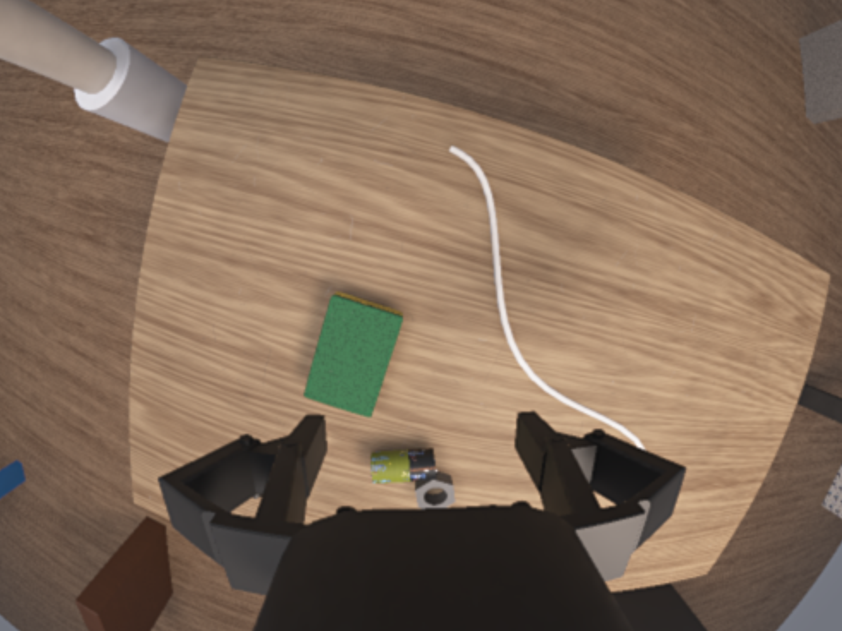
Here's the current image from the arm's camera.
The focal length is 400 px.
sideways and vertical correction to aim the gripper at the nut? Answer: right by 2.8 centimeters and down by 19.1 centimeters
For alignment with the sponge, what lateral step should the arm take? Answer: left by 5.3 centimeters
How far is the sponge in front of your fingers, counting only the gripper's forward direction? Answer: 19.4 centimeters
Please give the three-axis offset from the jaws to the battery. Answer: left by 0.9 centimeters, down by 13.4 centimeters and forward by 19.3 centimeters
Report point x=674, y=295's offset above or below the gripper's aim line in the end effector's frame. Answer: up by 1.8 centimeters
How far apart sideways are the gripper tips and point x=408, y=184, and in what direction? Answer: left by 0.4 centimeters
